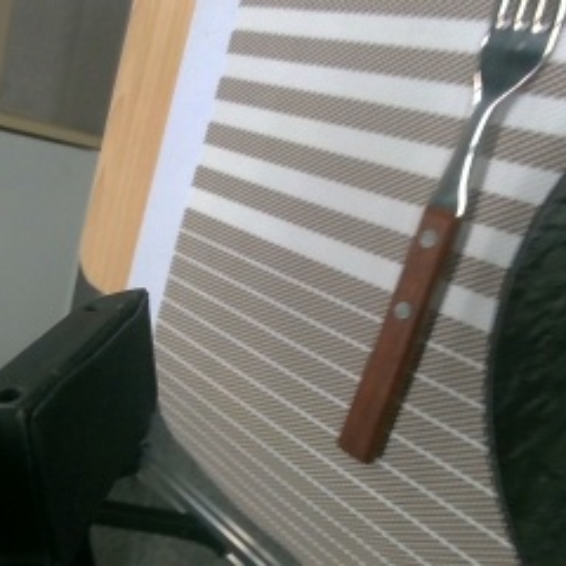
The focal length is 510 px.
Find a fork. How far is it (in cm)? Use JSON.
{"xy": [522, 38], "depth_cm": 17.0}
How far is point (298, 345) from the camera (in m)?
0.222
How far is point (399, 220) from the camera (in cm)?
19.5
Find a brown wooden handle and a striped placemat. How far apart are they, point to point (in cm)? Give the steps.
Brown wooden handle: at (392, 359), depth ≈ 18.6 cm
Striped placemat: at (345, 90), depth ≈ 21.1 cm
Offset in the image plane ≈ 10.8 cm
Depth offset = 21.1 - 18.6 = 2.5 cm
Distance = √(offset in the image plane² + depth offset²) = √(10.8² + 2.5²) = 11.1 cm
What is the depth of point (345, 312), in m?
0.209
